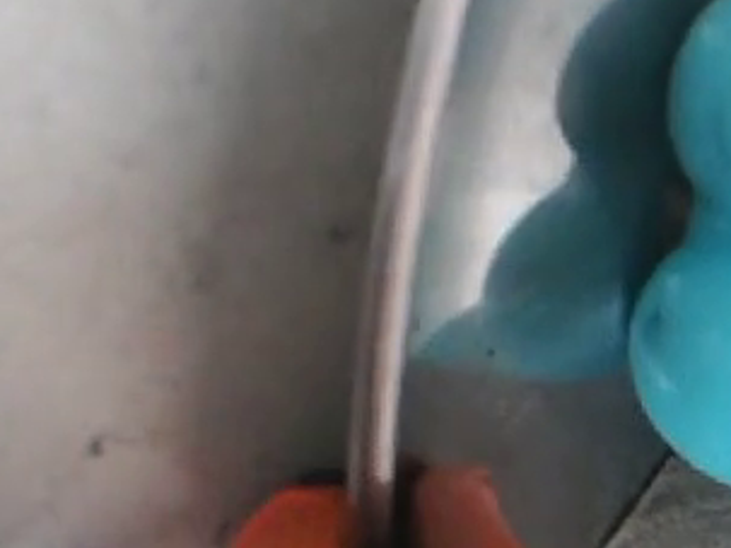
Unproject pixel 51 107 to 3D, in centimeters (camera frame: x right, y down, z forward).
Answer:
(-2.2, -1.2, 8.5)

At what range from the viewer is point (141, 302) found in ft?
0.31

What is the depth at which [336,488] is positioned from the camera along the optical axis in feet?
0.36

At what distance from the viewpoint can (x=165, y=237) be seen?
0.09 metres

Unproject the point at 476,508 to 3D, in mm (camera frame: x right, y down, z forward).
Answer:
(10, 21, 105)

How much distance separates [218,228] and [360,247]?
0.048ft

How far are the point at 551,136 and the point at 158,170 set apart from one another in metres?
0.04

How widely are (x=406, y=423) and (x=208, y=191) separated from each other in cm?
3.2

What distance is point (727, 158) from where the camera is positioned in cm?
10.7

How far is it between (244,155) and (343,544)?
0.03 m

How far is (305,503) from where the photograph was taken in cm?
10.5

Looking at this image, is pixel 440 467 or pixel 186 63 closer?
pixel 186 63

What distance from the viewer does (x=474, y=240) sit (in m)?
0.11

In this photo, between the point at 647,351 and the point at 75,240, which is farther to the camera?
the point at 647,351

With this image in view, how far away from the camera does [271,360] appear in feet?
0.34

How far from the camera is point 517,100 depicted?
0.351 feet

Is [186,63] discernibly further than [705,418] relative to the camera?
No

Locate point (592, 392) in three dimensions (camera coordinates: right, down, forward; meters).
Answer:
(0.025, 0.013, 0.129)

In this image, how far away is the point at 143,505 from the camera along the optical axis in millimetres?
101

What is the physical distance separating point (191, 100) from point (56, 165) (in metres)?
0.01

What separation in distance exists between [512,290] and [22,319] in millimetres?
48
